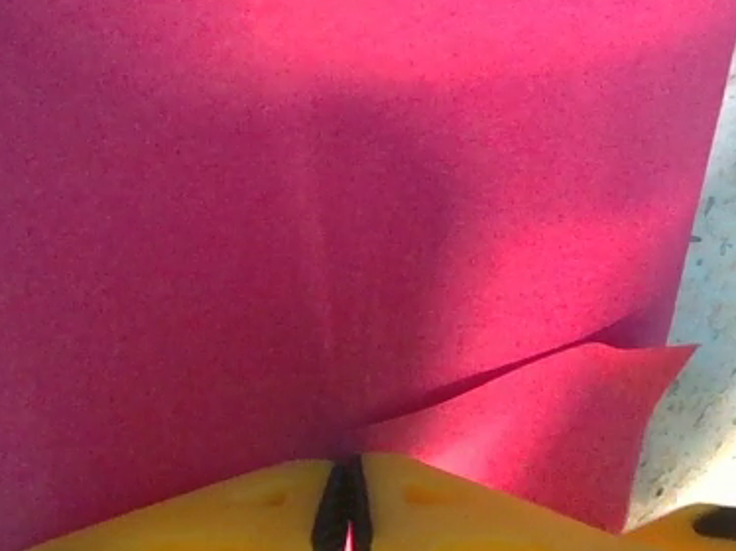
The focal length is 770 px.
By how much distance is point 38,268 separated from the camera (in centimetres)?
6.2

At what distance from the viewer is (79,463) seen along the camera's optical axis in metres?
0.073

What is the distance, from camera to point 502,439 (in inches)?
4.14

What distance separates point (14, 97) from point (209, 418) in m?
0.038

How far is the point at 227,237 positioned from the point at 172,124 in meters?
0.012

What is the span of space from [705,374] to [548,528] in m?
0.075

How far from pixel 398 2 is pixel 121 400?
0.147 feet

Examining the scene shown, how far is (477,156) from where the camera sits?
0.082 m

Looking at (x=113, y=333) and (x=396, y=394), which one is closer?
(x=113, y=333)

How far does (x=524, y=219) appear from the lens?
0.090 m

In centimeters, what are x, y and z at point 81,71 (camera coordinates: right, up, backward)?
(-2.2, 1.6, -5.7)

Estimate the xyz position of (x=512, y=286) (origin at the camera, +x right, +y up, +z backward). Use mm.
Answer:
(17, -1, -94)

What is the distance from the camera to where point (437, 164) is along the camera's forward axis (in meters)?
0.079

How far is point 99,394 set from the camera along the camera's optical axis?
0.070m

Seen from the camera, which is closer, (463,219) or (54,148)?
(54,148)

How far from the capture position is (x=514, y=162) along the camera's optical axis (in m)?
0.085

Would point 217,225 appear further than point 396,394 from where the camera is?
No

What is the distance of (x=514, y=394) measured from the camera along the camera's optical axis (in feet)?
0.335

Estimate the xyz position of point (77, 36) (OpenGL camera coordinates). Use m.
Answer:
(-0.022, 0.018, -0.055)

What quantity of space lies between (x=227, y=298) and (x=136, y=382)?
0.45 inches

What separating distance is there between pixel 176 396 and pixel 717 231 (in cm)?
8.4
